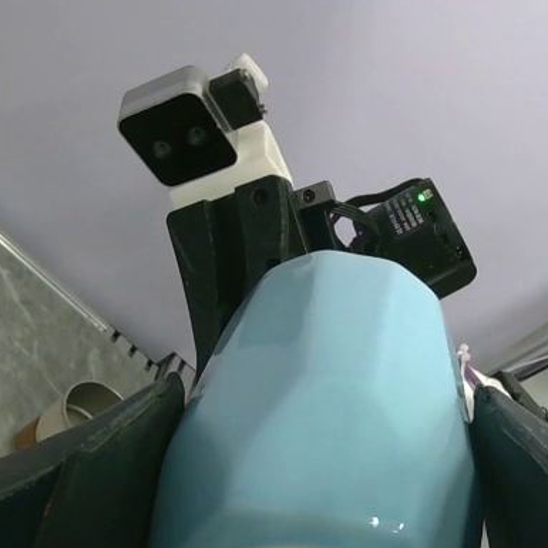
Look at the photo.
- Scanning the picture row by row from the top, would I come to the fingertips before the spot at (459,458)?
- Yes.
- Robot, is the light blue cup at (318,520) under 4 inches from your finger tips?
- Yes.
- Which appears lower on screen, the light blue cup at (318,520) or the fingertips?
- The light blue cup at (318,520).
